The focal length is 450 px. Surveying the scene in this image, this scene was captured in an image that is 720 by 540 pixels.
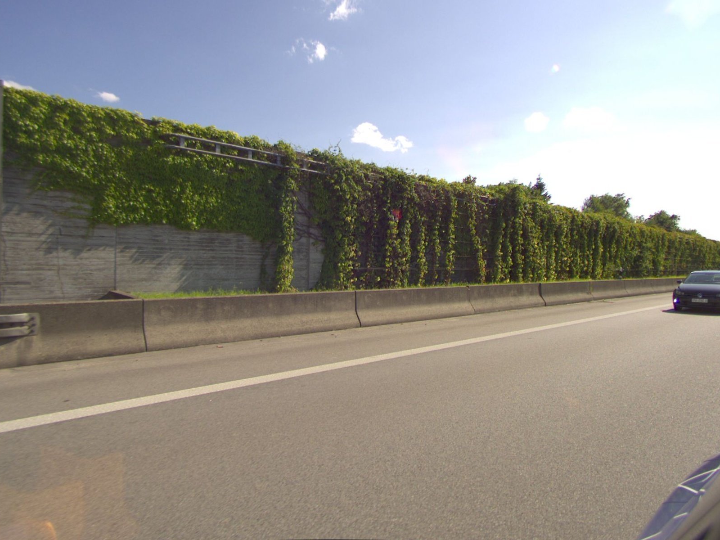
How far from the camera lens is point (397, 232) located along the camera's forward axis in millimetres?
14850

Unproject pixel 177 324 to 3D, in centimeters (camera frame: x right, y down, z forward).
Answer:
(-326, 94, 781)

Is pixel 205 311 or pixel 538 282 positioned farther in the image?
pixel 538 282

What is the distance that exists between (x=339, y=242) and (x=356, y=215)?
0.92 meters

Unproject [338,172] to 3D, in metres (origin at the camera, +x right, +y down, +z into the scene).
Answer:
(-0.61, -2.64, 12.49)

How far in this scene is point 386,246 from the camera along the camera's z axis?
13979 mm

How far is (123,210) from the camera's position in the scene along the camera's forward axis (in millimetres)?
8837

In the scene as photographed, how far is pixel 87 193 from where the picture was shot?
845 cm

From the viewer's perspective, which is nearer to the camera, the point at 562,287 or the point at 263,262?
the point at 263,262

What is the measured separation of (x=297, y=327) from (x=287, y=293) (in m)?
1.92

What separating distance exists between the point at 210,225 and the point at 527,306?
11.6 meters

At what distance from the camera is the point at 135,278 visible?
30.1ft

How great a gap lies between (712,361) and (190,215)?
10.0 metres

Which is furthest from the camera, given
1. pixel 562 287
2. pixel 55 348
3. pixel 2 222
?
pixel 562 287

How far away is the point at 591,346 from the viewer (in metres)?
8.56

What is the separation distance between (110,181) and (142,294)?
2.29m

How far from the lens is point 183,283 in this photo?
987cm

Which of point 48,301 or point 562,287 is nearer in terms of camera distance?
point 48,301

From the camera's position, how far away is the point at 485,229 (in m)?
18.0

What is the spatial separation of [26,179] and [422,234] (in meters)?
10.8

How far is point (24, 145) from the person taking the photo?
764cm

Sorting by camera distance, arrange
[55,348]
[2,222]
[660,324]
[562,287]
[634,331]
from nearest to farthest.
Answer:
[55,348], [2,222], [634,331], [660,324], [562,287]

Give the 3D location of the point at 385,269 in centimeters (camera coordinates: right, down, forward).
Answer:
(79, -1, 1401)
